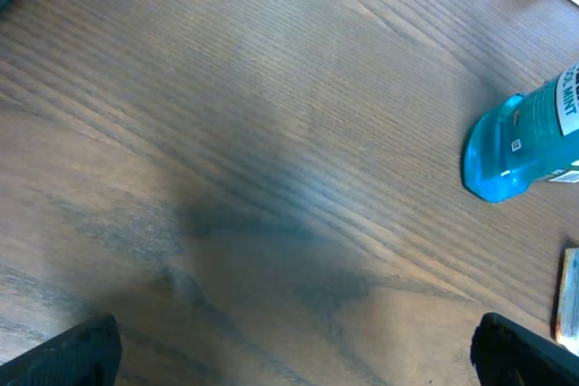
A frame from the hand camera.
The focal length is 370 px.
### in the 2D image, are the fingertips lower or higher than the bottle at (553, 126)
Lower.

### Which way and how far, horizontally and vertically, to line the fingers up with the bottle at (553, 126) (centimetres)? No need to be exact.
Right 14 cm; up 2 cm.

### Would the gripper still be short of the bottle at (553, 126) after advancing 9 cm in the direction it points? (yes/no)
Yes.

